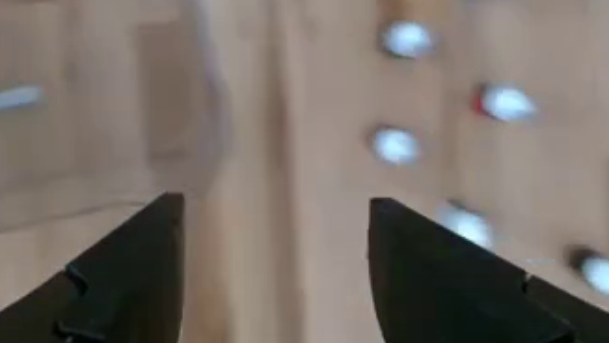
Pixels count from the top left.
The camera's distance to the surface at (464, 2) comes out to 35 centimeters.
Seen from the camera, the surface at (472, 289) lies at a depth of 8 centimeters.
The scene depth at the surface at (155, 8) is 34 centimeters.
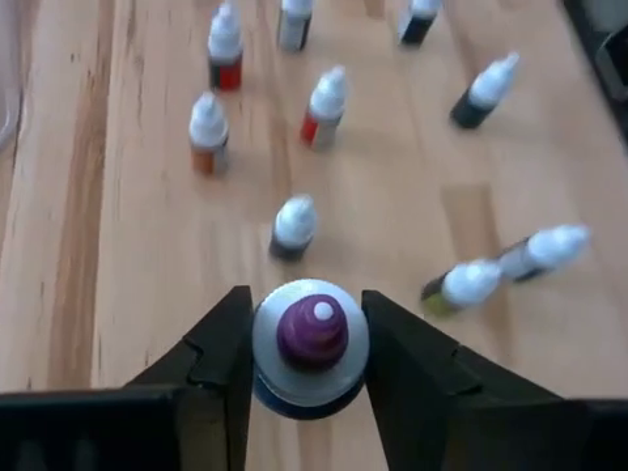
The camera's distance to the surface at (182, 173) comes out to 22 centimeters.
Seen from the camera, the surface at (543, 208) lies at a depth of 25 centimeters.
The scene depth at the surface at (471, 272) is 18 centimeters.
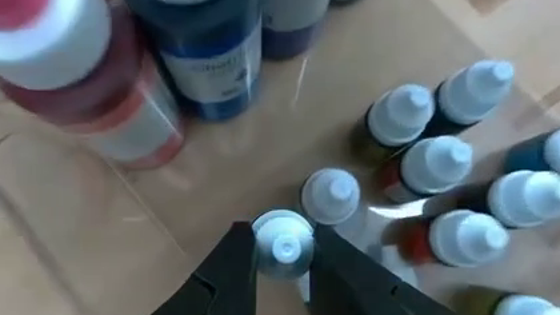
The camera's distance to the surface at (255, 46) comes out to 13 centimeters.
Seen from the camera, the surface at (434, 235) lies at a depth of 14 centimeters.
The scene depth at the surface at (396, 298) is 7 centimeters.
